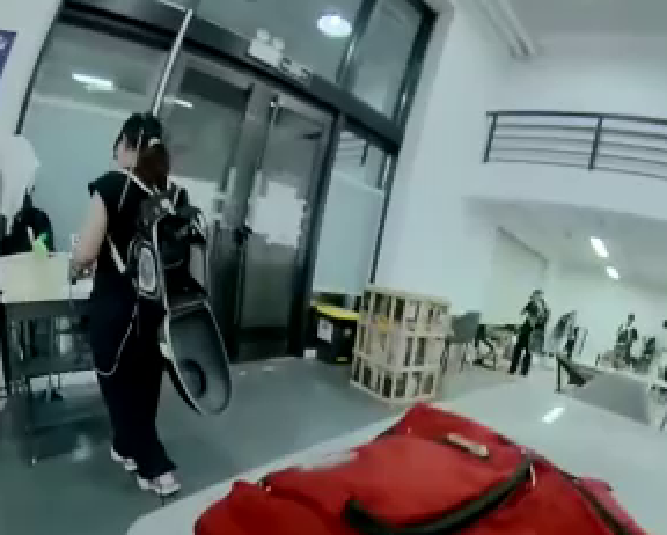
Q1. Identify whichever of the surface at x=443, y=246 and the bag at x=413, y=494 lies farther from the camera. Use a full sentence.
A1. When the surface at x=443, y=246 and the bag at x=413, y=494 are compared by camera distance, the farther is the surface at x=443, y=246.

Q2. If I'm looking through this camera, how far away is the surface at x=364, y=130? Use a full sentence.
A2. The camera is separated from the surface at x=364, y=130 by 4.05 meters.

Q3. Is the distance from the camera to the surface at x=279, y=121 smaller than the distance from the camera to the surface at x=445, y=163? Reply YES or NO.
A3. YES

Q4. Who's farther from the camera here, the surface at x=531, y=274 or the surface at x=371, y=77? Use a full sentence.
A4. Checking the surface at x=531, y=274 against the surface at x=371, y=77, the farther from the camera turns out to be the surface at x=531, y=274.

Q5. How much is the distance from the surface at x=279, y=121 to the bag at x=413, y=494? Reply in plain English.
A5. Straight-line distance, the surface at x=279, y=121 to the bag at x=413, y=494: 3.59 meters.

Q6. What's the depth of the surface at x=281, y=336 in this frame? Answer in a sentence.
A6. The distance between the camera and the surface at x=281, y=336 comes out to 3.67 meters.

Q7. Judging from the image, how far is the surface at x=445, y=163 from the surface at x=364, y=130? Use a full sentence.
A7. The surface at x=445, y=163 and the surface at x=364, y=130 sit about 1.08 meters from each other.

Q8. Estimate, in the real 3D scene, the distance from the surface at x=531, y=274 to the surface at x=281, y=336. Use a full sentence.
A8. The actual distance between the surface at x=531, y=274 and the surface at x=281, y=336 is close to 3.96 meters.

